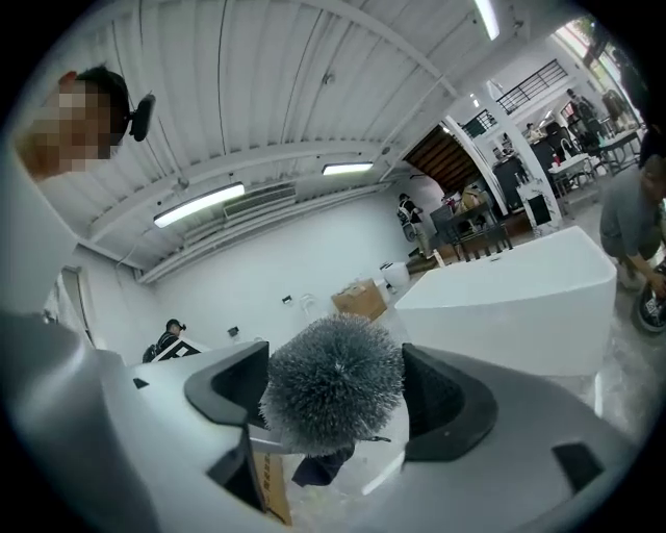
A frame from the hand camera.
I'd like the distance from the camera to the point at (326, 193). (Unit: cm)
It's about 335.7 cm away.
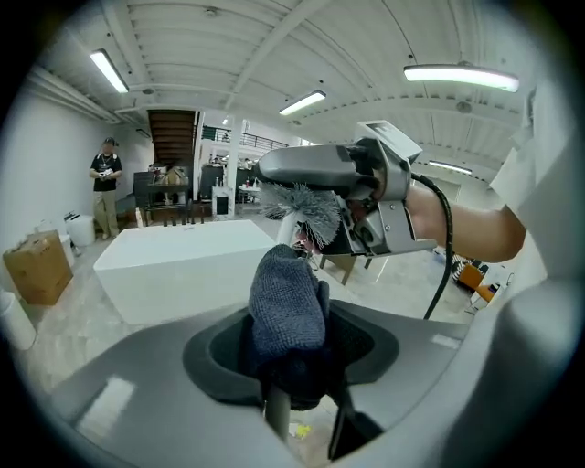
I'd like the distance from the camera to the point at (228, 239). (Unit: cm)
It's about 115.4 cm away.
